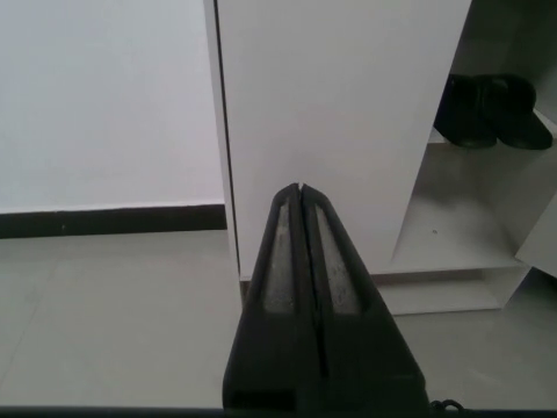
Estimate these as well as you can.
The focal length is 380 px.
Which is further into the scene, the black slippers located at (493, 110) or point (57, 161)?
Probably point (57, 161).
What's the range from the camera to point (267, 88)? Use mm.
Somewhere near 364 mm.
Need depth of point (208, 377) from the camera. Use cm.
Its depth is about 58.8 cm.
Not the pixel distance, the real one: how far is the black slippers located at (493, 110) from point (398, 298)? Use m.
I'd say 0.341 m.
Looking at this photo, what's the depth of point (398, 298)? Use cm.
Approximately 68.0 cm.
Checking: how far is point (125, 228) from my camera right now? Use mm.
About 797 mm from the camera.
